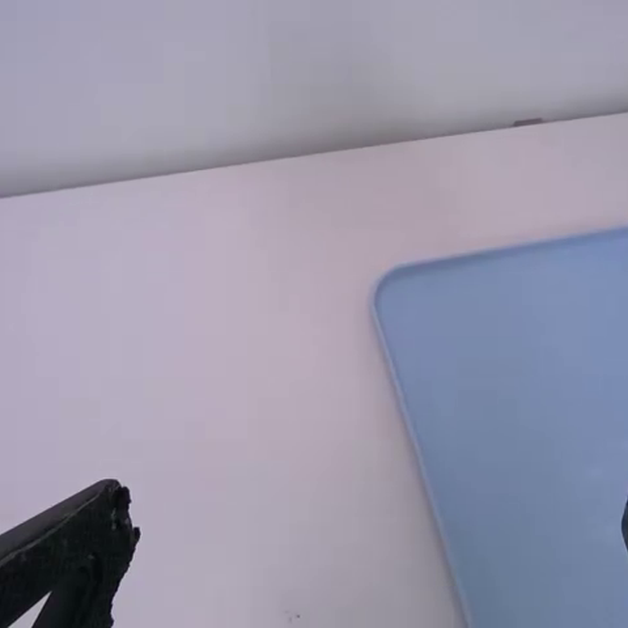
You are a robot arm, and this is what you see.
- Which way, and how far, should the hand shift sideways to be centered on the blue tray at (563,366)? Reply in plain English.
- 0.136 m right, roughly.
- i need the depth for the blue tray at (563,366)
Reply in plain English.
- It's roughly 0.375 m from the lens.
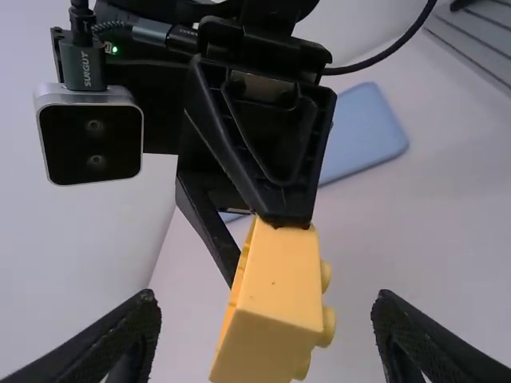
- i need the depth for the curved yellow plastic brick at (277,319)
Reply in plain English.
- It's roughly 0.061 m from the lens.
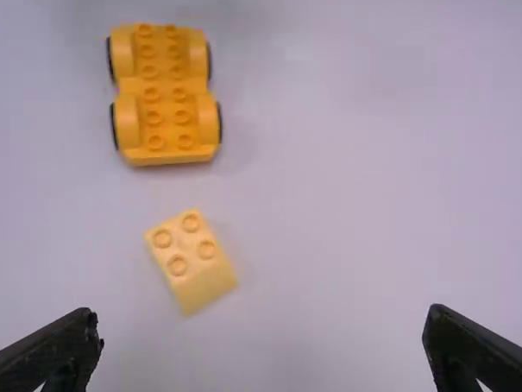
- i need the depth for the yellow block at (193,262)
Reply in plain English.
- It's roughly 0.168 m from the lens.
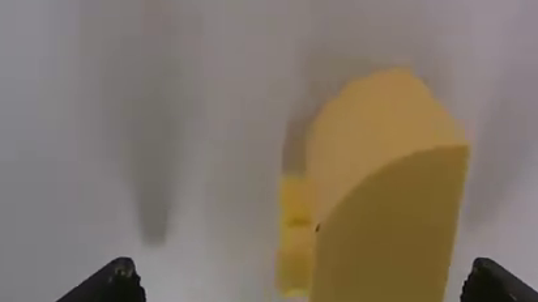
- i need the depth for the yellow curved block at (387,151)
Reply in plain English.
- It's roughly 0.065 m from the lens.
